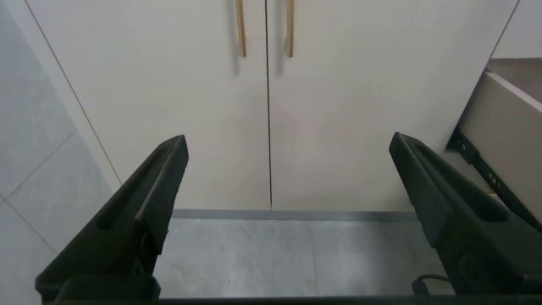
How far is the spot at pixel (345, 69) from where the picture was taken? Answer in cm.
Roughly 51.1 cm.

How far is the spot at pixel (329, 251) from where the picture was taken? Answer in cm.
Roughly 79.9 cm.

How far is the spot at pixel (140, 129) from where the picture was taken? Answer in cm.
Roughly 61.1 cm.

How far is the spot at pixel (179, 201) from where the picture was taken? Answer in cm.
Roughly 75.9 cm.

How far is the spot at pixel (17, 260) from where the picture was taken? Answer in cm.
Roughly 48.2 cm.

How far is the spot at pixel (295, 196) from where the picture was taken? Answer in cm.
Roughly 73.9 cm.

